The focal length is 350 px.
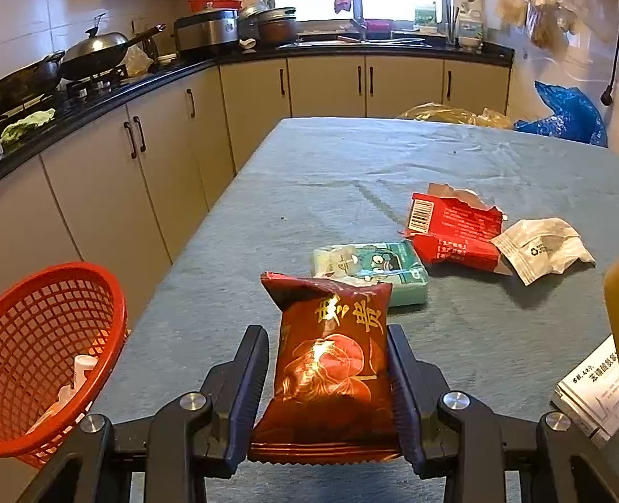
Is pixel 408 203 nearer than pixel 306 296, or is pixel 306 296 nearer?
pixel 306 296

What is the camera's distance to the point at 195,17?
1.360 meters

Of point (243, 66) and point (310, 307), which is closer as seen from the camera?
point (310, 307)

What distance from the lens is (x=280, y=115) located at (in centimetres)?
164.8

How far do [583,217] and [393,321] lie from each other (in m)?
0.289

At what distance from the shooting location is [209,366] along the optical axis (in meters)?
0.201

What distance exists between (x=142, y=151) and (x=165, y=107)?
22.2 centimetres

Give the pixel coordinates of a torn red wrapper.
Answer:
[457, 230]

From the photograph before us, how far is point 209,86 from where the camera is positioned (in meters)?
1.477

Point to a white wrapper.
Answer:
(542,247)

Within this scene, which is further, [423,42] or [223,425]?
[423,42]

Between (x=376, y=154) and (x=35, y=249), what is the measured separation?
80.1 cm

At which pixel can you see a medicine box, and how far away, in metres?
(593, 394), 0.139 metres

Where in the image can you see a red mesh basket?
[33, 354]

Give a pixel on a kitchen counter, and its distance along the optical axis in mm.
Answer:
(68, 122), 711 mm

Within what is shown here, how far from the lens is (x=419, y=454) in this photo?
64 mm

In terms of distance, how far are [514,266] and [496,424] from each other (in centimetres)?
19.1

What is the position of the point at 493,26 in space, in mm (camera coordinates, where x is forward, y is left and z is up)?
(1346, -952, 1178)

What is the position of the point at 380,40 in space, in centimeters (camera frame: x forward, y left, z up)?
(160.8, -37.6, 114.8)

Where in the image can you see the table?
(383,163)

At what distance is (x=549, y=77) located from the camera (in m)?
0.923

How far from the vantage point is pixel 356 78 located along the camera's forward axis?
57.92 inches

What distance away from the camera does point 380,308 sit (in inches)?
4.53
